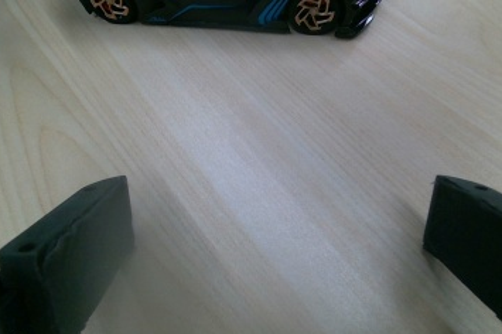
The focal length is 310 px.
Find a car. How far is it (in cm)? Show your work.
Position in the image: (316, 17)
Edges: (103, 19), (371, 19)
Span in pixels = 371 − 103 = 268 px
Real span ≈ 12.3 cm
Depth = focal length × real span ÷ span in pixels = 310 × 12.3 ÷ 268 = 14.2 cm
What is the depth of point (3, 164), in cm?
11.2
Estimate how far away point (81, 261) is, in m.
0.062
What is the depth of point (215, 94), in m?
0.125
